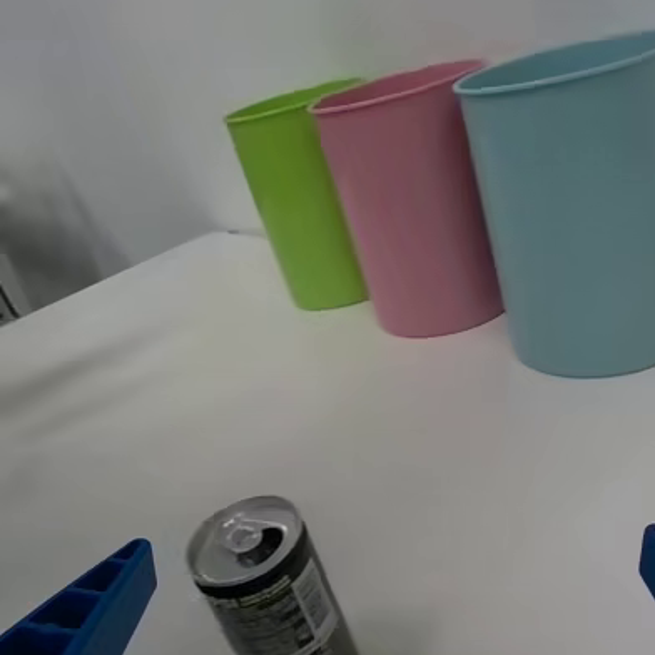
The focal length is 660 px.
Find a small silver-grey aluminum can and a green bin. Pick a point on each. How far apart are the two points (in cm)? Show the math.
Small silver-grey aluminum can: pixel (276, 612), depth ~ 27.4 cm
Green bin: pixel (301, 186), depth ~ 68.7 cm
Difference in the image plane ~ 29.5 cm
Depth difference = 68.7 - 27.4 = 41.3 cm
Total distance = sqrt(difference in the image plane**2 + depth difference**2) = sqrt(29.5**2 + 41.3**2) = 50.8 cm
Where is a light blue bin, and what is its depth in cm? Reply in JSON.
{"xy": [592, 213], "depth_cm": 44.3}
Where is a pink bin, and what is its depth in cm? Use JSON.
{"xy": [410, 203], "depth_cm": 57.3}
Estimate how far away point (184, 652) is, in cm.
37.0
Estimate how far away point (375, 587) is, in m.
0.378
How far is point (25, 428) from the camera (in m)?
0.676
